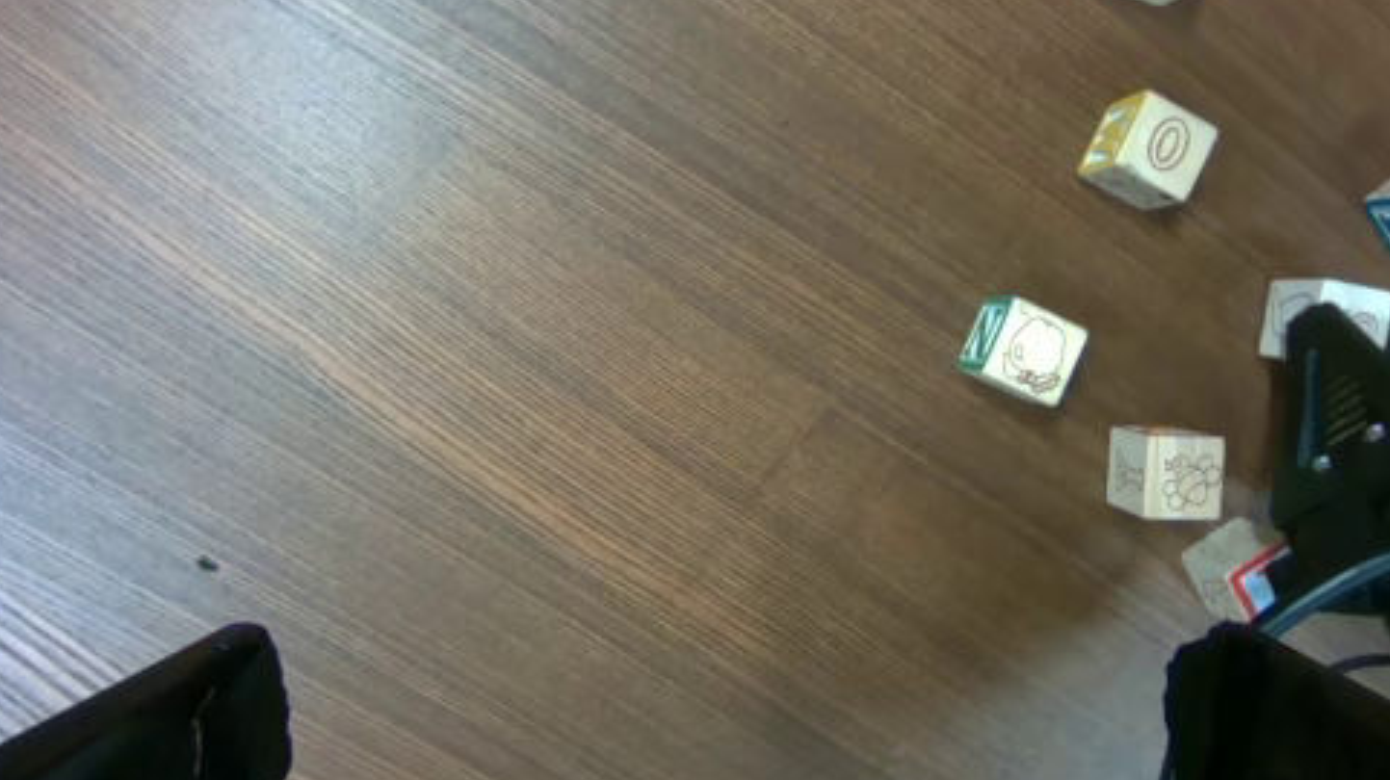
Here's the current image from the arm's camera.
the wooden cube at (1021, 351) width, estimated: 0.04 m
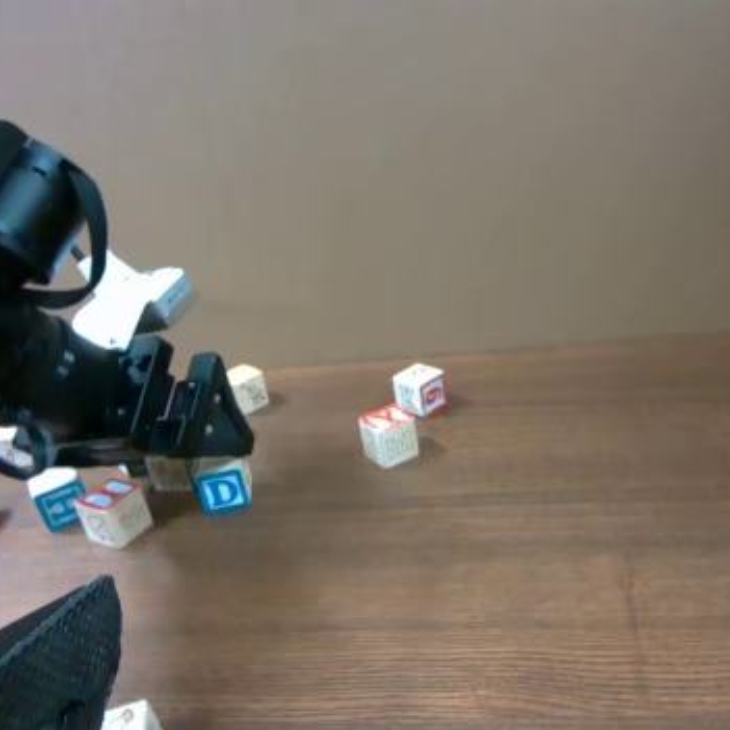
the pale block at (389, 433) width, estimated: 0.04 m
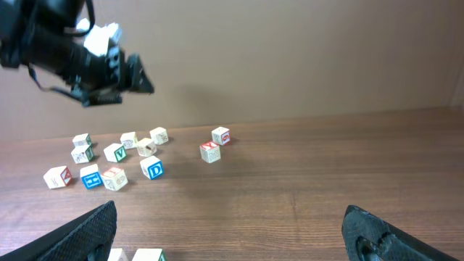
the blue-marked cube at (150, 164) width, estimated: 0.04 m
